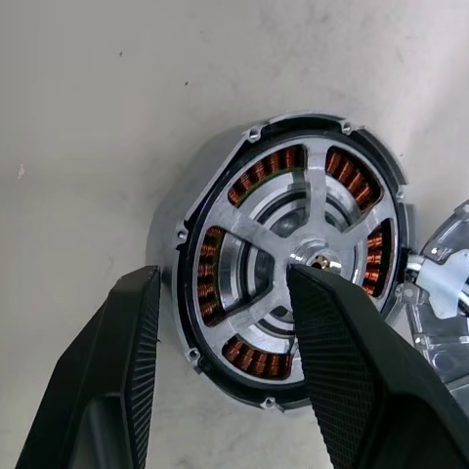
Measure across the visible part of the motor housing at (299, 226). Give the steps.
Physical size: about 8.1 cm
Edges: (184, 352), (378, 140)
Size in pixels = sqrt((378 - 184)^2 + (352 - 140)^2) = 287 px
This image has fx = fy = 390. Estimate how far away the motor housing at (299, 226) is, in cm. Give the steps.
Depth = focal length * physical size / size in pixels = 390 * 8.1 / 287 = 11.0 cm
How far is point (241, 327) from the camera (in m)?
0.104
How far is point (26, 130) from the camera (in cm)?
11.3
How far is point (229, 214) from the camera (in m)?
0.101
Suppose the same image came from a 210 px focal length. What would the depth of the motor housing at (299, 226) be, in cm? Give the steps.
Depth = focal length * physical size / size in pixels = 210 * 8.1 / 287 = 5.9 cm
